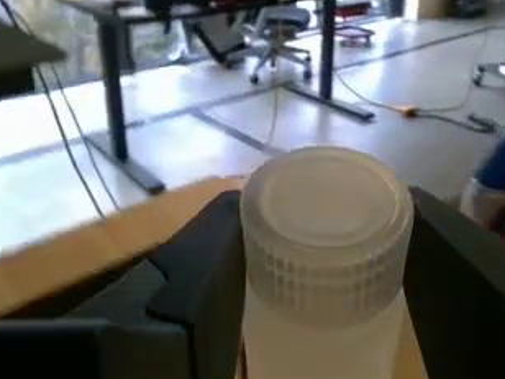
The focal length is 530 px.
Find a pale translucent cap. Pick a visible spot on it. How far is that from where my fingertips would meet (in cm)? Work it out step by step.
Where the fingertips would meet: at (325, 211), depth ≈ 10.9 cm
Pale translucent cap: at (327, 204), depth ≈ 9.3 cm
Ahead = object depth - fingertip depth = 9.3 - 10.9 = -1.6 cm
Right of the fingertips ≈ -0.1 cm
Down from the fingertips ≈ -0.4 cm
Distance = √(ahead² + right² + down²) = √((-1.6)² + (-0.1)² + (-0.4)²) = 1.7 cm
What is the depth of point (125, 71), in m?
3.880
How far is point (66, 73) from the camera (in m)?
3.602
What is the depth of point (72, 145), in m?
2.785
